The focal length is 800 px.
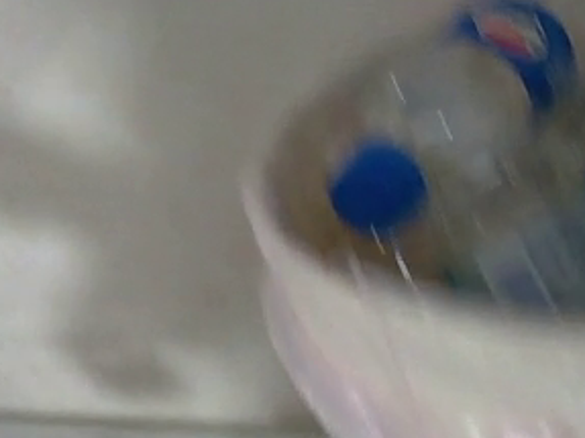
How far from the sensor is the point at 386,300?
212 mm

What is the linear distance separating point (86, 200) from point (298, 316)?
31.7 cm

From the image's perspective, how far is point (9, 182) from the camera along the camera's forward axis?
55.3 cm

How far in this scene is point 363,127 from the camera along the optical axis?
1.199 feet

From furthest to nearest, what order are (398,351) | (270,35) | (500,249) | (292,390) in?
(292,390) > (270,35) > (500,249) > (398,351)

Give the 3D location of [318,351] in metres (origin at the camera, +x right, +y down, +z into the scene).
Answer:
(0.008, 0.042, 0.257)

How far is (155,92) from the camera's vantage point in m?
0.481

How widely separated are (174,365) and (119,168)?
0.575 feet

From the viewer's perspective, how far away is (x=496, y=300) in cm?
25.4

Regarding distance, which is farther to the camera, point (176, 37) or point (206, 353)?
point (206, 353)

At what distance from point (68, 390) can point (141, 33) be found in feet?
1.124

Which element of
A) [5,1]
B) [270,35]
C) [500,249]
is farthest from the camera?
[5,1]

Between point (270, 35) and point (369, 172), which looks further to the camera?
point (270, 35)

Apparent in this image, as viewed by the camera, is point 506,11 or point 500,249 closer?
point 500,249

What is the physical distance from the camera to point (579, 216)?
25.3 cm

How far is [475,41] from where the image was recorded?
31.6 centimetres

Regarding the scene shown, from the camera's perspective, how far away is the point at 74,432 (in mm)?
664

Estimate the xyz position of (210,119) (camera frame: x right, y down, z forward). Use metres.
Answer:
(-0.049, -0.058, 0.483)

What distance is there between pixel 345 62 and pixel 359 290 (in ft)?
0.563

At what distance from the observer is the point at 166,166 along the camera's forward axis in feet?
1.673

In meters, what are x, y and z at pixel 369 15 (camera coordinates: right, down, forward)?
(0.038, -0.101, 0.425)

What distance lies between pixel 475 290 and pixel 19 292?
45.0cm

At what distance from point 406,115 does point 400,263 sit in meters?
0.063
